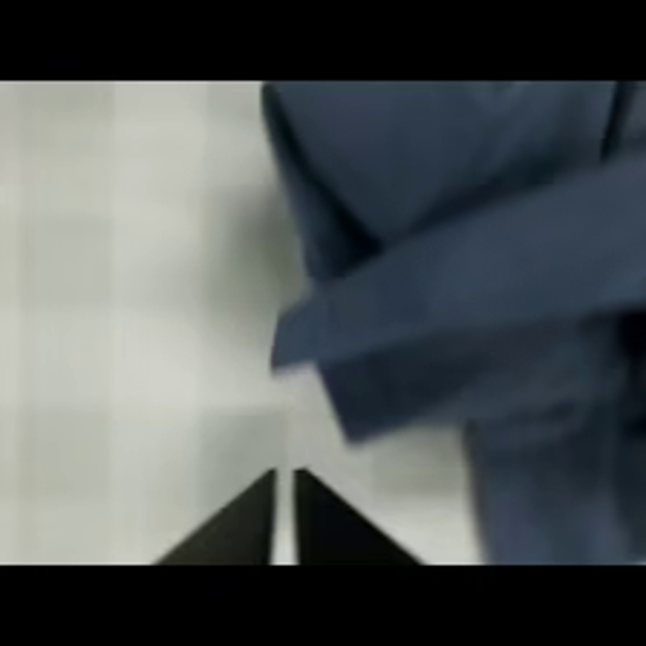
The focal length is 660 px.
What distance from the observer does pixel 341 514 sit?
15.8cm

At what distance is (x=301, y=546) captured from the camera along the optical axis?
17.3 centimetres

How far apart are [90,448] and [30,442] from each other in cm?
2.7

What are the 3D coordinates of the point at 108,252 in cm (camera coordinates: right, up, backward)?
(-7.8, 4.8, -29.9)

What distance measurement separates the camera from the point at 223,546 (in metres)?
0.138

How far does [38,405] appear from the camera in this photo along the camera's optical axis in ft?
0.991

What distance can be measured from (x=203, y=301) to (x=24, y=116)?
111mm

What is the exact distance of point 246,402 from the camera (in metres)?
0.313

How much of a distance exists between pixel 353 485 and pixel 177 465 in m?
0.085

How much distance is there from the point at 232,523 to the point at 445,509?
0.657 ft

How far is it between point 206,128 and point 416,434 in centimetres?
17.4

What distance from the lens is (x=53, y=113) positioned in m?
0.291

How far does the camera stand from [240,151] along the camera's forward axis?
0.988ft

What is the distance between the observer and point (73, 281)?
299 millimetres

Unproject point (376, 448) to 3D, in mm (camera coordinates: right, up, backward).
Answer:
(47, -44, -321)

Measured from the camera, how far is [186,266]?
30.4 centimetres

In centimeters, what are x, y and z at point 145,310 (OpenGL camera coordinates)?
(-6.2, 2.3, -30.4)

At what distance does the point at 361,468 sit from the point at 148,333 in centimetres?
12.1
